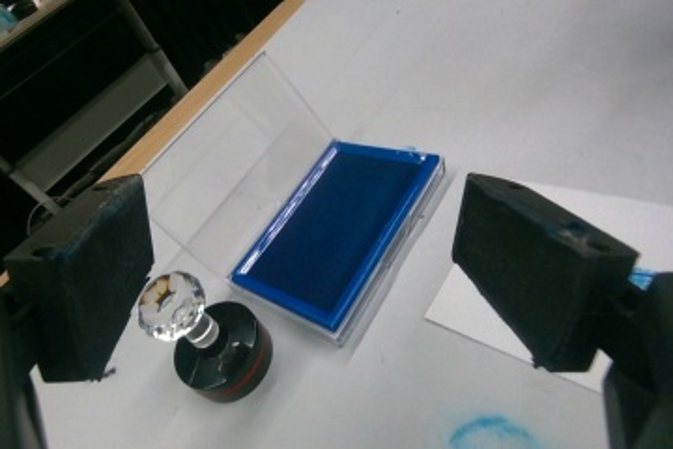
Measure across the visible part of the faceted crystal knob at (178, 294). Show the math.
Physical size ≈ 3.1 cm
Opposite edges: (178, 272), (178, 337)
Apparent size = 337 - 272 = 65 px
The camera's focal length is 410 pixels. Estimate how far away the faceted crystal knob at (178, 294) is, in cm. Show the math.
Distance from the camera = focal length * physical size / apparent size = 410 * 3.1 / 65 = 19.6 cm
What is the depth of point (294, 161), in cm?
33.8
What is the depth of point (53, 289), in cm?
6.7
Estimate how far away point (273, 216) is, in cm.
28.1
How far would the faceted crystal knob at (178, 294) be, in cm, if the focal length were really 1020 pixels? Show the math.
Distance from the camera = focal length * physical size / apparent size = 1020 * 3.1 / 65 = 48.6 cm
